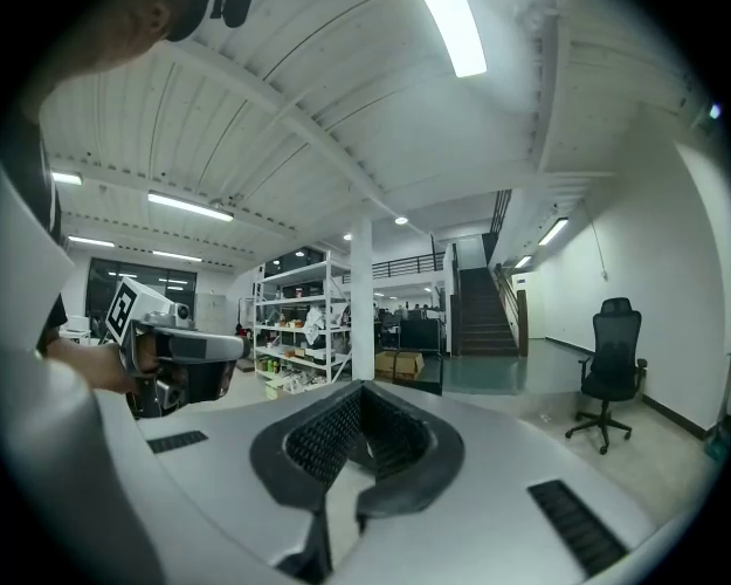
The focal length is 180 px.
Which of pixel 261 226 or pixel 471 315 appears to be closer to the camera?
pixel 261 226

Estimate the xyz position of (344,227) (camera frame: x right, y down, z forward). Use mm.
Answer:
(-347, -1075, 2828)

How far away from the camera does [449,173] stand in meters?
1.865

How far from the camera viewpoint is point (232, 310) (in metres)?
5.158

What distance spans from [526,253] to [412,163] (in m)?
4.675

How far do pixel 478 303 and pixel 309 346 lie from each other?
184.88 inches

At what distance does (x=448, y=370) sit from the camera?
2.524 metres

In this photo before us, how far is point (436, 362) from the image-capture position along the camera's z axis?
303.8 cm

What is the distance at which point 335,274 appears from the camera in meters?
2.690

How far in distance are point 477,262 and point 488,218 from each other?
6.995ft

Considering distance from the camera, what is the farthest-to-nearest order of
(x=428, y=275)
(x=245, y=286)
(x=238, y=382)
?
(x=428, y=275) > (x=245, y=286) > (x=238, y=382)

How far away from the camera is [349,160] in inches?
64.73

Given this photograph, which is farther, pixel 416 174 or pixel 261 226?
pixel 261 226

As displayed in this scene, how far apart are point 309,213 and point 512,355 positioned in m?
4.621

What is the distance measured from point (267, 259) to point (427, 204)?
3.960 meters

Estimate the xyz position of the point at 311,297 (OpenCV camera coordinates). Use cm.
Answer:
(-68.2, 6.6, 219.0)

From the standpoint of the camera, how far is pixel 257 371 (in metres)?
2.843

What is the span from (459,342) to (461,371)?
1.080 meters

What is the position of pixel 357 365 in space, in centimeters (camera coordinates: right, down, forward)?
(-10.9, 97.5, 225.5)

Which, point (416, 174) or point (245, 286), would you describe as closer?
point (416, 174)

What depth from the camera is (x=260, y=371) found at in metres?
2.807

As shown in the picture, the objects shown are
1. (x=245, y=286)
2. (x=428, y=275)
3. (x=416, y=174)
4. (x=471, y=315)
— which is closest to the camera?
(x=416, y=174)

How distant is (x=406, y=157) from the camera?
1677 millimetres
